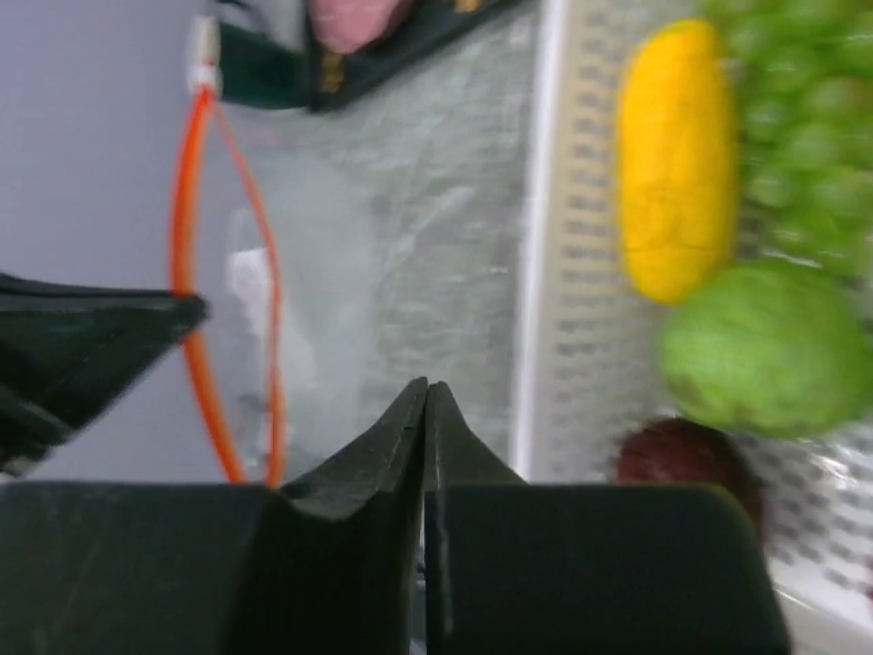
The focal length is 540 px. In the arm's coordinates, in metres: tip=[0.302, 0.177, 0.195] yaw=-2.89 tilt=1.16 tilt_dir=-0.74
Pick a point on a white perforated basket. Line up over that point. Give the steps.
White perforated basket: pixel (587, 381)
Where the gripper would land: (653, 369)
Error right in the picture ~ -0.047 m
Error up in the picture ~ -0.011 m
Picture right, in the arm's axes = (cos(yaw), sin(yaw)) = (cos(-2.89), sin(-2.89)) = (-0.969, -0.249)
Picture up, in the arm's axes = (-sin(yaw), cos(yaw)) = (0.249, -0.969)
Move = error right * picture right + error up * picture up = -0.047 * (-0.969, -0.249) + (-0.011) * (0.249, -0.969) = (0.043, 0.022) m
Target = tip + move = (0.302, 0.177) + (0.043, 0.022) = (0.345, 0.199) m
Distance to move = sqrt(0.043**2 + 0.022**2) = 0.048 m
Lined up before moving (within 0.02 m)? 0.048 >= 0.02, so no
